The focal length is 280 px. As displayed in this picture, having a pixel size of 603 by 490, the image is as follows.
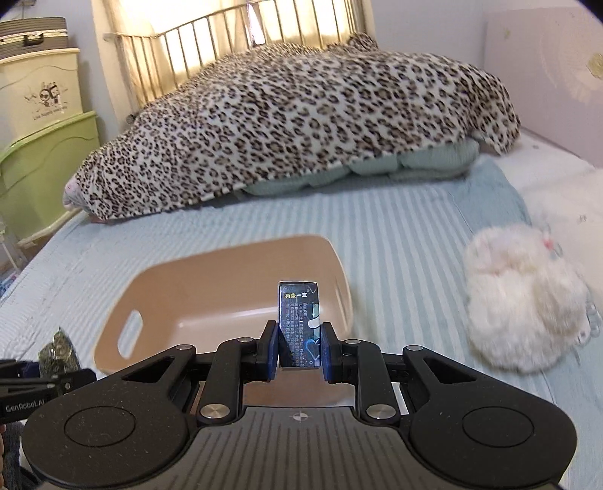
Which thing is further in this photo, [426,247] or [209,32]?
[209,32]

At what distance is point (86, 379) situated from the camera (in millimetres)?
152

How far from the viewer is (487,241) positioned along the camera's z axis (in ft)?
1.09

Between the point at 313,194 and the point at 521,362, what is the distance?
608 mm

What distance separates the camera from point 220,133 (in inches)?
25.02

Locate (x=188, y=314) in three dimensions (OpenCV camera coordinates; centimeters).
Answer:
(-17.9, 8.0, 42.4)

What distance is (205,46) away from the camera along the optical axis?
1.42 m

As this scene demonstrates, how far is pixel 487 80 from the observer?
477mm

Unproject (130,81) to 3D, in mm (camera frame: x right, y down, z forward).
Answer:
(-1028, -1106, 1202)

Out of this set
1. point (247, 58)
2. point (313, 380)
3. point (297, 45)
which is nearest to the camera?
point (313, 380)

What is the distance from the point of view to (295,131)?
0.61m

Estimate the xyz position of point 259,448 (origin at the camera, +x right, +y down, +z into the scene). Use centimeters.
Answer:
(-0.8, 3.6, 4.6)

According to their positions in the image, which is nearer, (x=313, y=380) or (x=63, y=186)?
(x=313, y=380)

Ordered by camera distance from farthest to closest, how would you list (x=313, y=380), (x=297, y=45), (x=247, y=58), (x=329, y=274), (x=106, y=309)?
(x=297, y=45)
(x=247, y=58)
(x=106, y=309)
(x=329, y=274)
(x=313, y=380)

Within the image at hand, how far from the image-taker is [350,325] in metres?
0.21

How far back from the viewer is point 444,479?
35mm

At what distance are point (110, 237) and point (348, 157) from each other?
0.75 meters

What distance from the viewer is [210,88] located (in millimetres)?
685

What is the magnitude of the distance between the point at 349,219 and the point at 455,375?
1.752 ft

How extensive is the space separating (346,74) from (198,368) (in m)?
0.70

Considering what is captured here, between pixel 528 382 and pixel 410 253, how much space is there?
29.3 centimetres

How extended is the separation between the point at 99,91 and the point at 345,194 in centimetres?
150.3

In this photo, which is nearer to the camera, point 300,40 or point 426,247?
point 426,247
